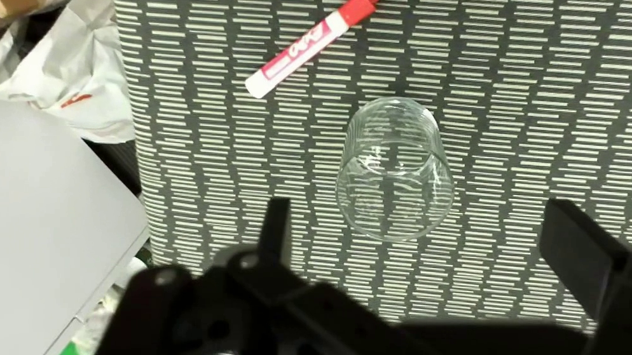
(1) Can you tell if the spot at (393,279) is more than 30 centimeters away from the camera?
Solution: yep
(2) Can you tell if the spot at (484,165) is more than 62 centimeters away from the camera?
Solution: nope
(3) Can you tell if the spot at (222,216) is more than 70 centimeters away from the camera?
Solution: nope
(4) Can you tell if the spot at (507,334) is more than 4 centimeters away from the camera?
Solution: yep
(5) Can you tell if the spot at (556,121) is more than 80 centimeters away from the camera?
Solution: nope
